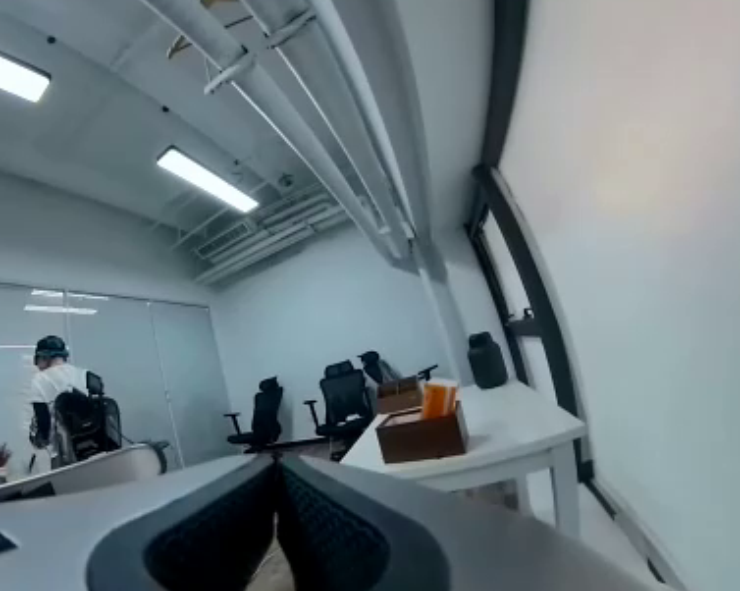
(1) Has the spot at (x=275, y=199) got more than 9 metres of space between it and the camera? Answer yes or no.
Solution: No
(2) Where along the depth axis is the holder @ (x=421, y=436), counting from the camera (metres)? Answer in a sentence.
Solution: The camera's distance to the holder @ (x=421, y=436) comes out to 0.67 metres.
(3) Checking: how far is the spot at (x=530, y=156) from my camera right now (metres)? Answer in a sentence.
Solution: The z-distance from the camera to the spot at (x=530, y=156) is 1.15 metres.
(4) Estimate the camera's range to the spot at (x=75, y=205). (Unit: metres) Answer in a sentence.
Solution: The camera's distance to the spot at (x=75, y=205) comes out to 2.22 metres.
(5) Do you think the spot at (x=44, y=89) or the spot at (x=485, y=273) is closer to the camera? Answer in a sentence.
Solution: Checking the spot at (x=44, y=89) against the spot at (x=485, y=273), the one with less depth is the spot at (x=44, y=89).
